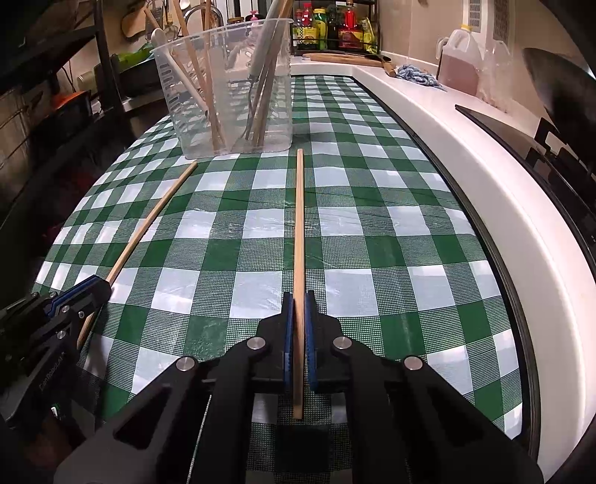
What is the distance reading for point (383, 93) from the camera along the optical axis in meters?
0.33

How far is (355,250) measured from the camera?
0.15 metres

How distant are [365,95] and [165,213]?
19.13 inches

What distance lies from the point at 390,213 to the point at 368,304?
0.08 metres

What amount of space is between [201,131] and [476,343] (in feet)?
1.05

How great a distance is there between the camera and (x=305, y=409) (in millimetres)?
92

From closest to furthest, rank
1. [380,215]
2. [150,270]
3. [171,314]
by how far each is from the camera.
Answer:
[171,314], [150,270], [380,215]

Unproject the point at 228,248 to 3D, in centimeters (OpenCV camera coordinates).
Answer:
(-4.9, 0.4, 15.8)

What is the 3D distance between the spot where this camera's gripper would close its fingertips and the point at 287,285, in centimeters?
1.6

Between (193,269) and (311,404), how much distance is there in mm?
115

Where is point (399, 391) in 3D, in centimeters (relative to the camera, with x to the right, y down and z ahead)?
(3.5, 5.1, 6.1)

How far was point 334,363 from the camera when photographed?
7.2 cm

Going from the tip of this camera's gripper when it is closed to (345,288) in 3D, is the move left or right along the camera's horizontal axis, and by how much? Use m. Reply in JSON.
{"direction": "right", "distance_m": 0.028}

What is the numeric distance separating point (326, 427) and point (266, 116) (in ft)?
0.87

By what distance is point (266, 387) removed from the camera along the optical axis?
65 millimetres

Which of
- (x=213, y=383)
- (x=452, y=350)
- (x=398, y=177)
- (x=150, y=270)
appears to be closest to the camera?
(x=213, y=383)

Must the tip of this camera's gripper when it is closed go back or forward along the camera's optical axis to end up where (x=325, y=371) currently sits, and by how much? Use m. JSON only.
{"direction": "back", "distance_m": 0.060}

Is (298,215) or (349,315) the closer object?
(349,315)

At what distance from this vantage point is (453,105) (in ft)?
0.90

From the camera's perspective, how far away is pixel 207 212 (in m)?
0.18

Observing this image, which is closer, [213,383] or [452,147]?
[213,383]

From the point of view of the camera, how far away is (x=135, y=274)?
0.474 ft

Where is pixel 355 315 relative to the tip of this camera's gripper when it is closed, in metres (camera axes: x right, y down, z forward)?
(0.032, 0.005, -0.005)

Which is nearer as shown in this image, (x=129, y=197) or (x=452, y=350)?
(x=452, y=350)

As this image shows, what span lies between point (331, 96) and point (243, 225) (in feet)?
1.28

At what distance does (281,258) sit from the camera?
15.2 cm

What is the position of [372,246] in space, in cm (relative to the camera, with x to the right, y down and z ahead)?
(5.3, 0.2, 15.5)
